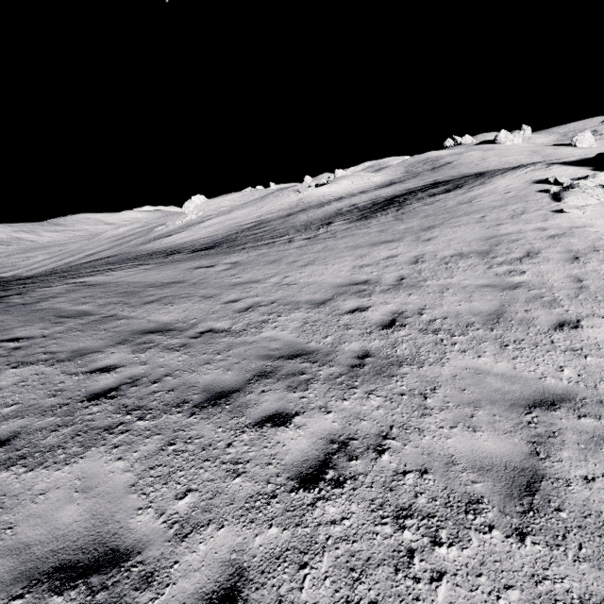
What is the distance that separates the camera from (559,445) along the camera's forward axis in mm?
3639

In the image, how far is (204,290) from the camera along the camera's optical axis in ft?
36.8

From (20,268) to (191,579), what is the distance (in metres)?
104

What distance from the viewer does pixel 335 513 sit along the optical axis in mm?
3076

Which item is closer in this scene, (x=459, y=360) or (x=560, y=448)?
(x=560, y=448)

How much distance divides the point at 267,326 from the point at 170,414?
339 centimetres

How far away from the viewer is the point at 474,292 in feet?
25.2

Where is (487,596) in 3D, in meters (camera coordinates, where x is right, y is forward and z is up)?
(1.47, 2.40, -2.34)

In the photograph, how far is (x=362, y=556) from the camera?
271cm

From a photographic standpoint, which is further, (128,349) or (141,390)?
(128,349)

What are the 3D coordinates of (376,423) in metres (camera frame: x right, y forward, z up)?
(1.03, 4.19, -1.68)

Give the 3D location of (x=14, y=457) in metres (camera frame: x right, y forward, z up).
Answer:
(-3.85, 4.04, -2.08)

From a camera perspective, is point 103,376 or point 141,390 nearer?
point 141,390

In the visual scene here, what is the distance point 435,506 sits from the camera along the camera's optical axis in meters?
3.09

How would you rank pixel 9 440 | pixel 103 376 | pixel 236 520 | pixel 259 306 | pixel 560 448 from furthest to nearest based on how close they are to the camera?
pixel 259 306
pixel 103 376
pixel 9 440
pixel 560 448
pixel 236 520

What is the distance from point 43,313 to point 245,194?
53.4 m

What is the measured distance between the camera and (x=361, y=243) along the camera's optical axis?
13484mm

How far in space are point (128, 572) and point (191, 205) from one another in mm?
67289

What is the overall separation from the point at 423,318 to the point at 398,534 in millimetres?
4813

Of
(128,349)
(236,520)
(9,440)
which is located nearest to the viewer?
(236,520)

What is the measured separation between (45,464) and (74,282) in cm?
1605

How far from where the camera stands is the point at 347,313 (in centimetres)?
762

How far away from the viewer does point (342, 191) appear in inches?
1706
